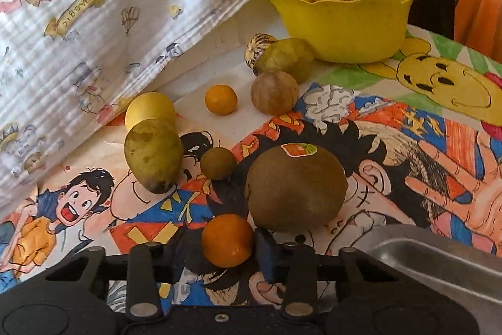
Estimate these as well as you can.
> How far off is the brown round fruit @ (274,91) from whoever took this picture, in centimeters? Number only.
23.5
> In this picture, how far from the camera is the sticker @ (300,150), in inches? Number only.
5.8
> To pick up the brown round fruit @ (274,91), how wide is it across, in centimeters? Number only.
4.8
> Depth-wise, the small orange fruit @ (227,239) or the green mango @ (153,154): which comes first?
small orange fruit
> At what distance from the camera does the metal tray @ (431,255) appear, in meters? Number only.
0.109
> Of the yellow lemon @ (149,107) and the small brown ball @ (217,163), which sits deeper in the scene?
yellow lemon
